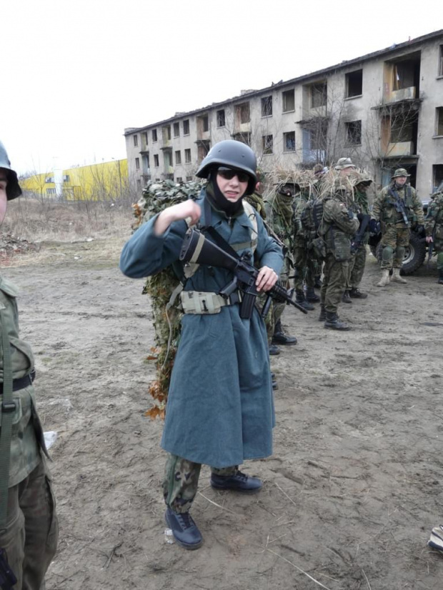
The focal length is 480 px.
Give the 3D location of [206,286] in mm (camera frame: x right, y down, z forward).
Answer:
(-74, -40, 2330)

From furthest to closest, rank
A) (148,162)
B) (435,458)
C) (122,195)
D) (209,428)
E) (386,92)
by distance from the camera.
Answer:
(148,162), (122,195), (386,92), (435,458), (209,428)

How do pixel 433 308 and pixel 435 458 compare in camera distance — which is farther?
pixel 433 308

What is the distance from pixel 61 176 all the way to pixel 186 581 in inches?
2090

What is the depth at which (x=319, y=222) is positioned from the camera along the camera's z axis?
6512mm

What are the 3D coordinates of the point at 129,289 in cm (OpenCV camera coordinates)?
(-168, -10, 878)

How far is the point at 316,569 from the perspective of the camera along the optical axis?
2330 millimetres

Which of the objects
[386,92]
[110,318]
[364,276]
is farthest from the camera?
[386,92]

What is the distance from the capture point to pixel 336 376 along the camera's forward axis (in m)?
4.76

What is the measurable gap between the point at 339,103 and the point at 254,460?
2706 centimetres

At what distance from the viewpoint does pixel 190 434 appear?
230cm

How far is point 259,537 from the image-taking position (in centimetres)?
256

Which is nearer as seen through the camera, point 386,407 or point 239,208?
point 239,208

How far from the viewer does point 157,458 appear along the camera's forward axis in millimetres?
3346

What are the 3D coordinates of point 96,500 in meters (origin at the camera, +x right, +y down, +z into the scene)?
(-0.76, 1.24, 2.90)

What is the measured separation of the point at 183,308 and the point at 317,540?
142cm

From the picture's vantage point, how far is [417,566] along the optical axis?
2336mm

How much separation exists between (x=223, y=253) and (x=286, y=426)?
1.98m

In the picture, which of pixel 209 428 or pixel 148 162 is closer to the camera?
pixel 209 428

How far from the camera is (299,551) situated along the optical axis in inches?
96.3

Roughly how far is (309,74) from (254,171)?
28557mm

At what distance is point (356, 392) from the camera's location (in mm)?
4355

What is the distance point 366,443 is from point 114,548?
6.15 ft
